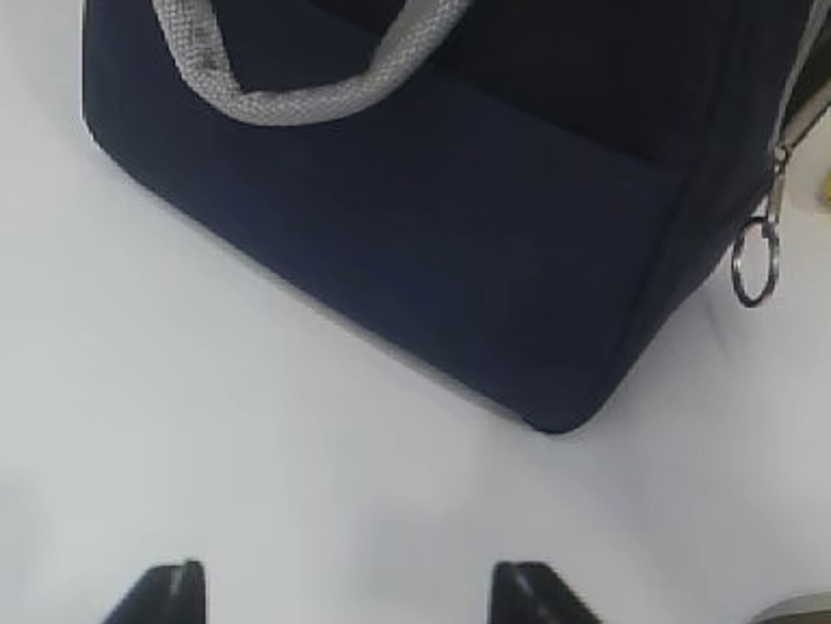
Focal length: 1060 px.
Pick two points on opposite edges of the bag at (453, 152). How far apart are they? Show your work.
Real size ≈ 22.3 cm
Endpoints: (109, 152), (788, 152)
Apparent size = 788 − 109 = 679 px
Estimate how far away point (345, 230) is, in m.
0.330
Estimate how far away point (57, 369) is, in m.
0.339
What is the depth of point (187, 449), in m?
0.326
